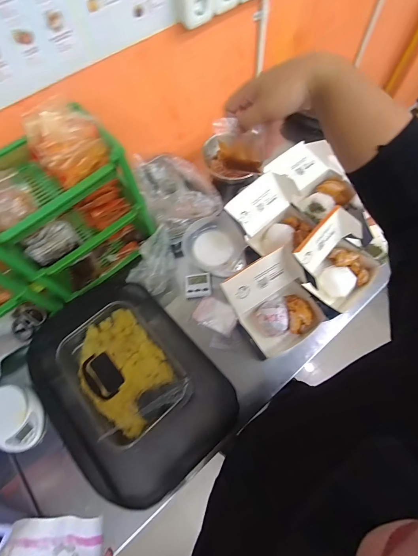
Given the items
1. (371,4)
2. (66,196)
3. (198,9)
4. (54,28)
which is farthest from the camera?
(371,4)

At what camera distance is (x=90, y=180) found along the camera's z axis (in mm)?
499

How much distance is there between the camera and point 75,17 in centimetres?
53.6

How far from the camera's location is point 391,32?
1.358 meters

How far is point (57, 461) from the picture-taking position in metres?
0.630

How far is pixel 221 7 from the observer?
2.176 feet

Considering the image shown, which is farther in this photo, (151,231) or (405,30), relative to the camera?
(405,30)

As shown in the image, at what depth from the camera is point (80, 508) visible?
581 millimetres

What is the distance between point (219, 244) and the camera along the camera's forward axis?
761mm

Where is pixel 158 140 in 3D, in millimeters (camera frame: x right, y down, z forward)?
(-161, -441, 884)

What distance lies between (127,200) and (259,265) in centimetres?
35.4

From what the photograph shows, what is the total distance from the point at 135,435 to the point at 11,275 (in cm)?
42.0

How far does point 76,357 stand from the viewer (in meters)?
0.698

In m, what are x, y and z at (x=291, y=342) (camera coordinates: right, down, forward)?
(0.206, 0.160, 0.688)

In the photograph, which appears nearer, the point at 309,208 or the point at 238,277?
the point at 238,277

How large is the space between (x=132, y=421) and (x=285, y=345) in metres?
0.395

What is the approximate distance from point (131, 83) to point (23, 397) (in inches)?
31.82

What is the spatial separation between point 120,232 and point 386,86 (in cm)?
180.8

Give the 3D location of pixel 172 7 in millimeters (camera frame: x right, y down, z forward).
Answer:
(-83, -614, 626)

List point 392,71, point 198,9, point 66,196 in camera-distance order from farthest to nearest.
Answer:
1. point 392,71
2. point 198,9
3. point 66,196

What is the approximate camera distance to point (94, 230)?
2.194 feet

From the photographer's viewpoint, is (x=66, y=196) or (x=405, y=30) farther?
(x=405, y=30)

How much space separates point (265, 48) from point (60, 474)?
1.332 metres
